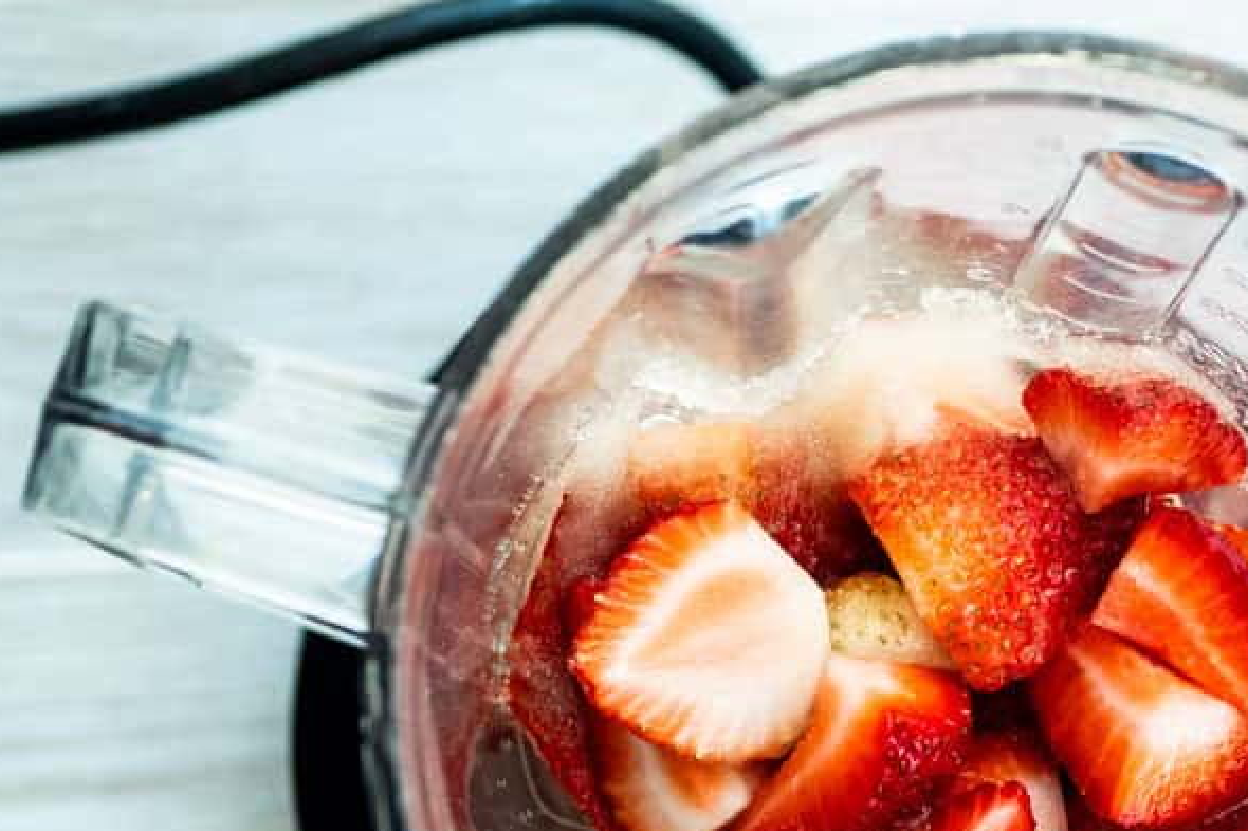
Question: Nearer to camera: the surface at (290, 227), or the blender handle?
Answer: The blender handle.

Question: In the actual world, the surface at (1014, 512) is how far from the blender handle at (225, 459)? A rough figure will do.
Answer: Approx. 95 millimeters.

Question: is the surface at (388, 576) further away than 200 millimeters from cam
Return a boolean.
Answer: True

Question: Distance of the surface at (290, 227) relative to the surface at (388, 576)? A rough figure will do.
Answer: Approx. 139 millimeters.

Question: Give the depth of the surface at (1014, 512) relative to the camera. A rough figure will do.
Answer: Approx. 367 millimeters.

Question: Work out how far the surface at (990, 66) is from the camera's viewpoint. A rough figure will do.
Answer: Approx. 338 millimeters.

